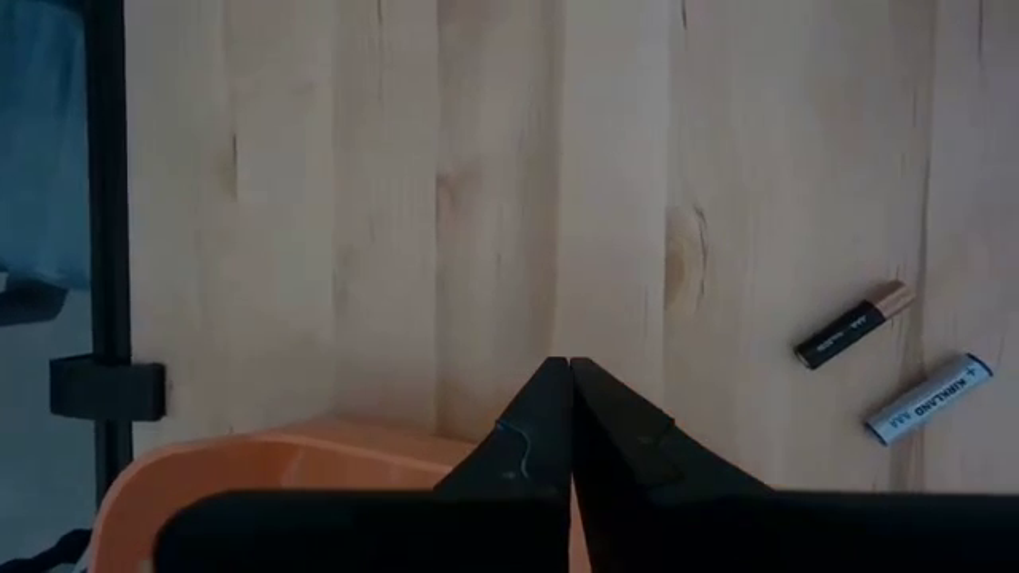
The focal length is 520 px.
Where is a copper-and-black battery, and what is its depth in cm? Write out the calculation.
Position in the image: (889, 300)
Endpoints: (802, 360), (908, 287)
Span in the image = √((908 - 802)² + (360 - 287)²) = 129 px
Physical span ≈ 4.7 cm
Depth = focal length · physical span / span in the image = 520 · 4.7 / 129 = 18.9 cm
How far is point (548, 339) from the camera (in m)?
0.207
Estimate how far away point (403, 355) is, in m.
0.217
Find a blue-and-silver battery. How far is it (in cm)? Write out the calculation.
Position in the image: (967, 373)
Endpoints: (876, 434), (982, 361)
Span in the image = √((982 - 876)² + (434 - 361)²) = 129 px
Physical span ≈ 4.3 cm
Depth = focal length · physical span / span in the image = 520 · 4.3 / 129 = 17.3 cm
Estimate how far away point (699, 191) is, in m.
0.196
